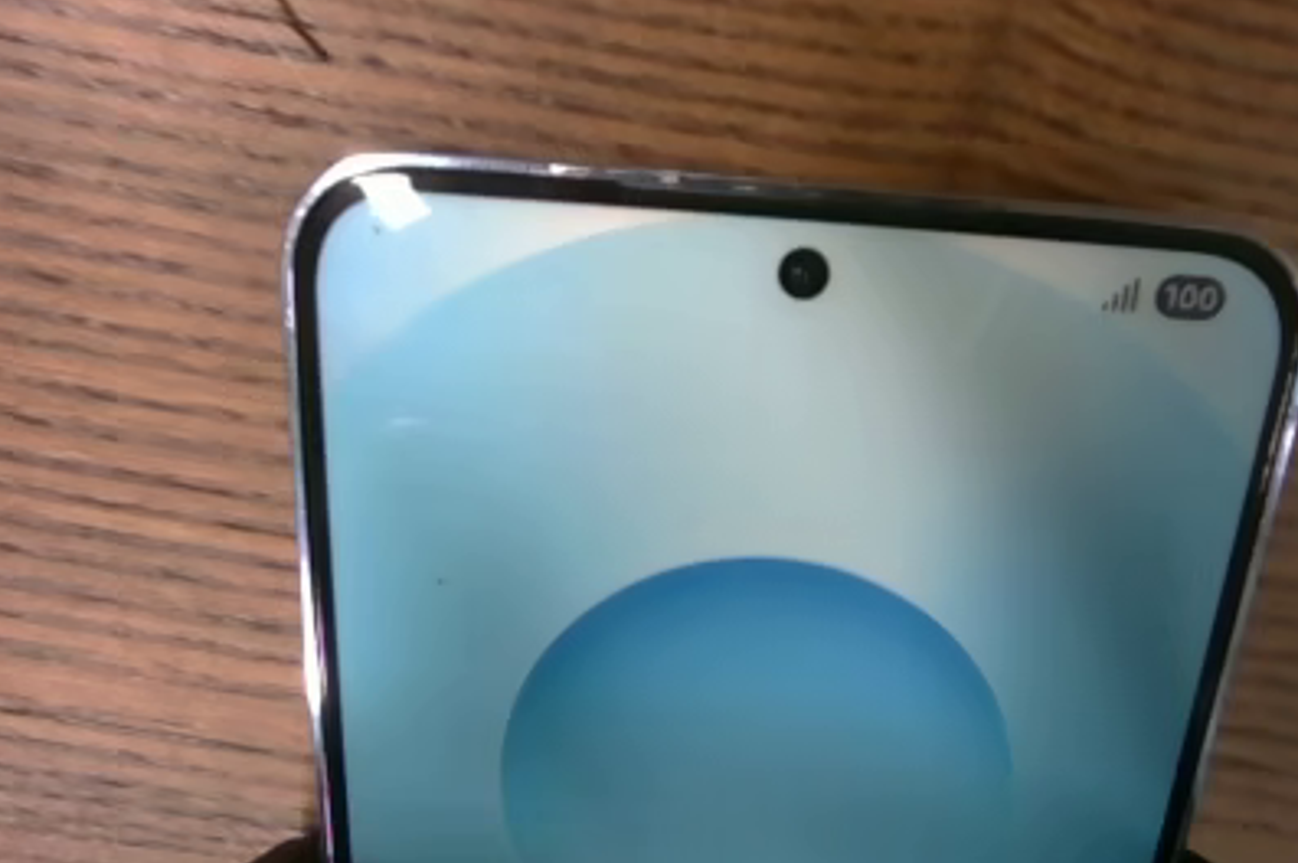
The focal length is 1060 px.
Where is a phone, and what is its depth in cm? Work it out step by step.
Location: (792, 462)
Endpoints: (305, 634), (1230, 634)
Apparent size = 1230 - 305 = 925 px
True size ≈ 6.9 cm
Depth = focal length · true size / apparent size = 1060 · 6.9 / 925 = 7.9 cm
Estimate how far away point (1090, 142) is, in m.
0.076
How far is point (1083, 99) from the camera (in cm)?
7.5
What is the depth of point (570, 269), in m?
0.070
